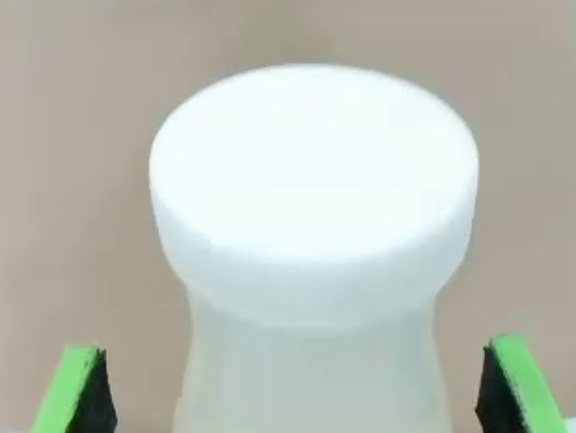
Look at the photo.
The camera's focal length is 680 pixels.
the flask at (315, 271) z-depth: 9 centimetres
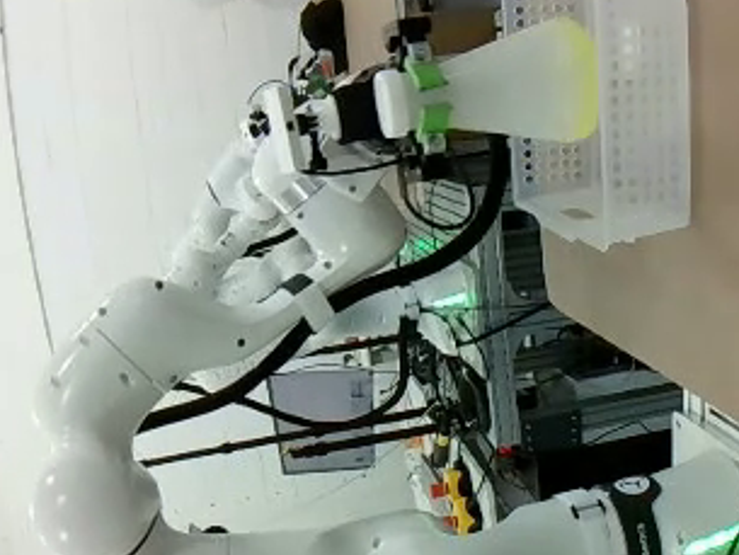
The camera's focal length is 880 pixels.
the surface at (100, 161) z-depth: 400 centimetres
